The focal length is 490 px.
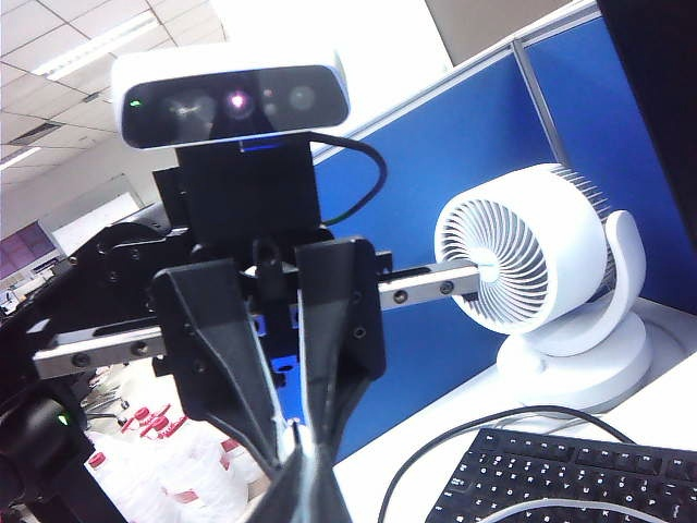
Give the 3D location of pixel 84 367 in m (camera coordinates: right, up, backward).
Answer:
(-0.100, -0.040, -0.184)

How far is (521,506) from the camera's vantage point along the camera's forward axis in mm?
474

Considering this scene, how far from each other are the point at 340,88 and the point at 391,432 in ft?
2.333

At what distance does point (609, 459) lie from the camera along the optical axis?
1.546ft

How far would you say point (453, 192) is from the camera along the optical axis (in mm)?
749

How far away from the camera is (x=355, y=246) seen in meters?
0.176

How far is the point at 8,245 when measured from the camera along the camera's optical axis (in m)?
4.808

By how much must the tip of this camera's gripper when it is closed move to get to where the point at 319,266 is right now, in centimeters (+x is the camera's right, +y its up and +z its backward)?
(-0.3, 3.5, -7.6)

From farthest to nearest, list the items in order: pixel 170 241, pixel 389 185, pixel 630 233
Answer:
pixel 389 185 → pixel 630 233 → pixel 170 241

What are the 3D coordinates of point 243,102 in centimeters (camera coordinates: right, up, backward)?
(-3.4, 4.9, -15.4)

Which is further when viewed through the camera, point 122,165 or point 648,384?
point 122,165

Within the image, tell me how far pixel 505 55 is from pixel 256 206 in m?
0.663

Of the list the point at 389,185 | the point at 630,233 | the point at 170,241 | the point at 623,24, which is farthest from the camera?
the point at 389,185

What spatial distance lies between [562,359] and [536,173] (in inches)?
9.99

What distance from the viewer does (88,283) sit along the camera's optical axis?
29.0cm

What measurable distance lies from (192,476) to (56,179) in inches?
170.79

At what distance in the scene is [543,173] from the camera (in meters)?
0.621

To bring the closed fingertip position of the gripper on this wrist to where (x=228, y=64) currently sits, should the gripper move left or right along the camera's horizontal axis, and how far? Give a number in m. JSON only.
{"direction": "left", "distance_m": 0.028}

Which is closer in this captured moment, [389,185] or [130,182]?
[389,185]

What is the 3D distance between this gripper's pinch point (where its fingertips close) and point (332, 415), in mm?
35

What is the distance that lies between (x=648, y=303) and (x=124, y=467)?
5.666 feet

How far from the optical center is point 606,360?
634 millimetres

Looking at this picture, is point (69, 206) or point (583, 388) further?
point (69, 206)

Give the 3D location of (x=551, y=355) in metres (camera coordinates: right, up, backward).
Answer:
(0.273, -0.133, -0.691)

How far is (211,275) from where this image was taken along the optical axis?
16.7 centimetres

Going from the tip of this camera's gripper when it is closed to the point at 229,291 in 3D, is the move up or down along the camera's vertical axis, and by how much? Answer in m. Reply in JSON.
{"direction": "up", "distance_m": 0.027}

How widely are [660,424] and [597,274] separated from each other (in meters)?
0.176
